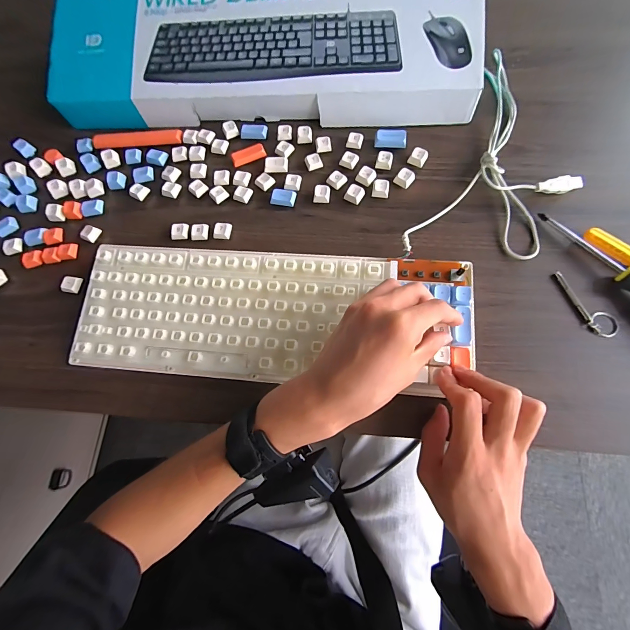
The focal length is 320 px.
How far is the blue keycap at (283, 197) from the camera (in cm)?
37.4
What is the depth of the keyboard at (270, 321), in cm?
31.8
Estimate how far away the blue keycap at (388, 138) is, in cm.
38.3
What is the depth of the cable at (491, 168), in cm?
35.7
